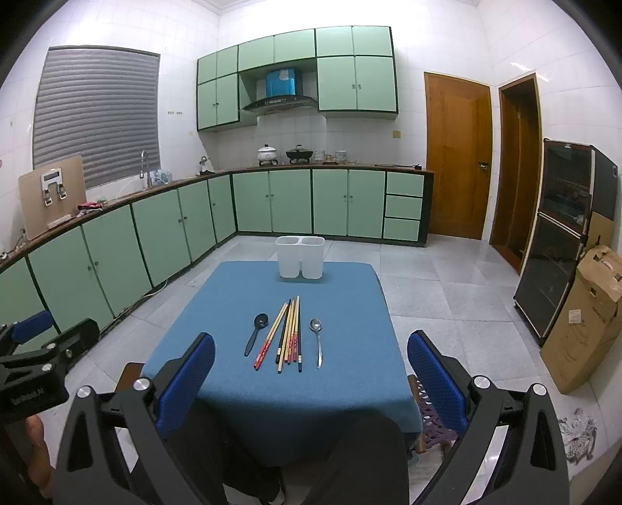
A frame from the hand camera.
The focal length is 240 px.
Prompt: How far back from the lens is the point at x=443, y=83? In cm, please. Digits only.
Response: 181.1

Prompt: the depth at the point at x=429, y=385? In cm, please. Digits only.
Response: 9.2

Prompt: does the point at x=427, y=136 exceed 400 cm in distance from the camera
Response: no

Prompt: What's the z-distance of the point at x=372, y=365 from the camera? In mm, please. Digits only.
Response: 445

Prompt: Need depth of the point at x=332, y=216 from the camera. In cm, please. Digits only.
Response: 236.7

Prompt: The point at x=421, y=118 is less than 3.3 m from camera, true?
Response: yes

